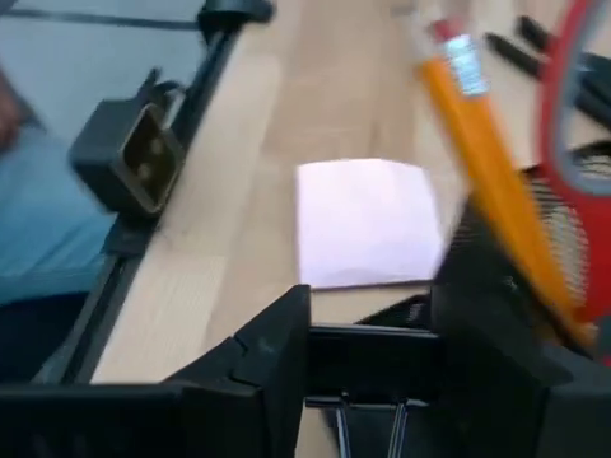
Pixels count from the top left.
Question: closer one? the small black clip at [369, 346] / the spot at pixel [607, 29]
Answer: small black clip at [369, 346]

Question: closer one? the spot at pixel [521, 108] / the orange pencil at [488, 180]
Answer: orange pencil at [488, 180]

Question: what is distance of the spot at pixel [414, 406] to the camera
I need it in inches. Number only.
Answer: 3.8

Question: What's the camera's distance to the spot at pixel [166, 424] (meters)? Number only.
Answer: 0.036

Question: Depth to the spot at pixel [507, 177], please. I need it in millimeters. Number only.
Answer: 103

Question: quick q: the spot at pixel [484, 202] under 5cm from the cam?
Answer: no

